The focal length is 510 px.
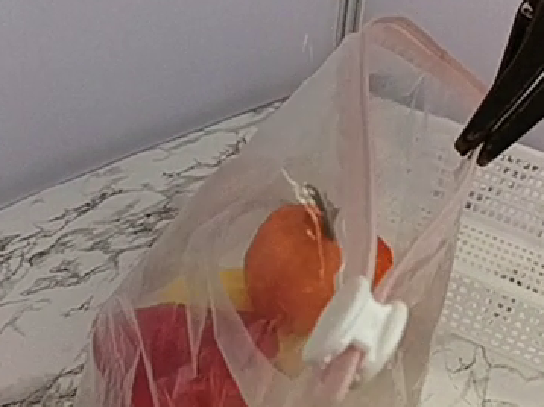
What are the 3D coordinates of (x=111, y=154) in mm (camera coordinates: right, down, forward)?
(-226, -68, 699)

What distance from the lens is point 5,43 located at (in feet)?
1.71

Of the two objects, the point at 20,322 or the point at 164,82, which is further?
the point at 164,82

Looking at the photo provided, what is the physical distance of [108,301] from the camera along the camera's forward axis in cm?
46.5

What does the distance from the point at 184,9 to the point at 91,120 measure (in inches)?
7.93

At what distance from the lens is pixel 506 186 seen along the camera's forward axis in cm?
56.5

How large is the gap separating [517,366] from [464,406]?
0.238 ft

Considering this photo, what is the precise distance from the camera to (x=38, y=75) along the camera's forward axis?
568 mm

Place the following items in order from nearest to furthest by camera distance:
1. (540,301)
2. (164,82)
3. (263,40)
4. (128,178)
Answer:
(540,301)
(128,178)
(164,82)
(263,40)

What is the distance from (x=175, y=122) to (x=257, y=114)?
140 millimetres

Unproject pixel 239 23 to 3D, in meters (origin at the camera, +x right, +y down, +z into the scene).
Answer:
(-0.055, -0.280, 0.768)

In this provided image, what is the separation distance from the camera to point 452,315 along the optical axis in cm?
41.2

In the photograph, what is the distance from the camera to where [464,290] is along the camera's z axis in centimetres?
37.7

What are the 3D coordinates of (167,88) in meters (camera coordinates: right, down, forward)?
(-0.153, -0.165, 0.724)

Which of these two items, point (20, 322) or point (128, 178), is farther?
point (128, 178)

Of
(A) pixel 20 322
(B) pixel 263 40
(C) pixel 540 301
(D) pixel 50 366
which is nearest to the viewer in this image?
(C) pixel 540 301

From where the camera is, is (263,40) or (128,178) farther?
(263,40)

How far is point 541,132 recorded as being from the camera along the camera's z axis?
773 mm

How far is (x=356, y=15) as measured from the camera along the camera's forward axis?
0.94 meters

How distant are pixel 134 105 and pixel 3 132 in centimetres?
19.4

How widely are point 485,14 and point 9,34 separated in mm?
713

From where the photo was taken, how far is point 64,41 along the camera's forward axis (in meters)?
0.57

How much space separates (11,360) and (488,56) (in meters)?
0.81
